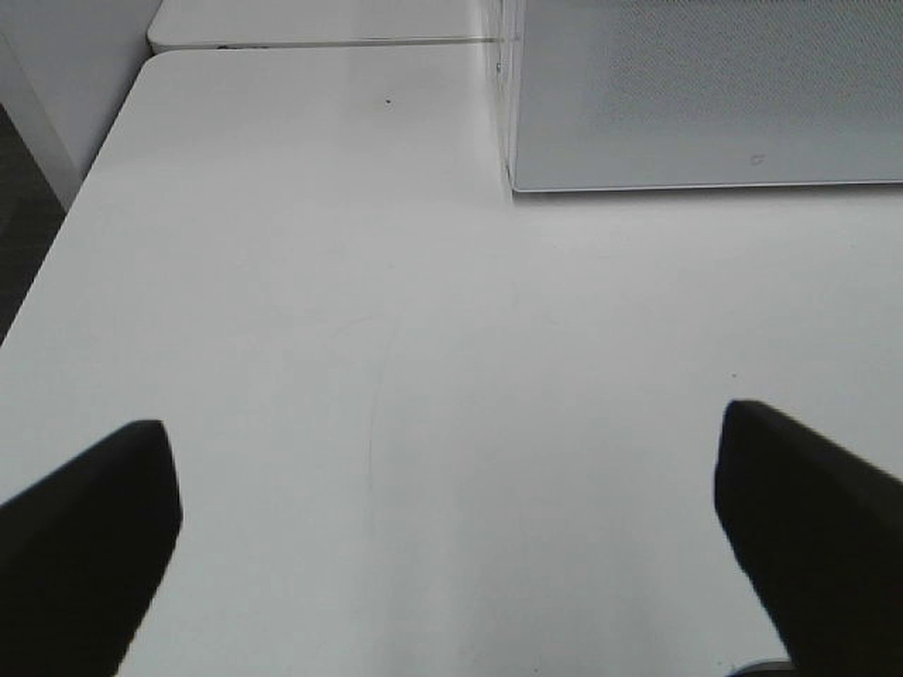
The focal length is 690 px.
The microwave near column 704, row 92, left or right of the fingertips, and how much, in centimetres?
That's 17.4 cm right.
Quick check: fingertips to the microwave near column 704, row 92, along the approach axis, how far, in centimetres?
The microwave near column 704, row 92: 37.8 cm.
